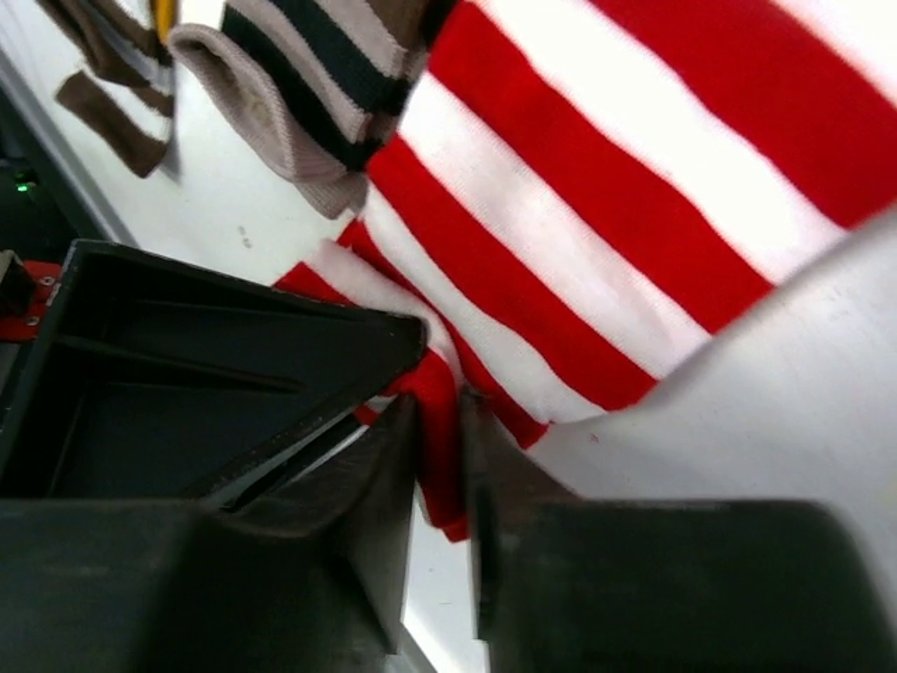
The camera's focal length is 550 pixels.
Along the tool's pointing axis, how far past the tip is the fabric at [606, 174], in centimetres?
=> 1 cm
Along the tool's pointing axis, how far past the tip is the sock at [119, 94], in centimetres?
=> 14 cm
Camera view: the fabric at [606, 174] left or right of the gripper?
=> right
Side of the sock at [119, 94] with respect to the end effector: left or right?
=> left
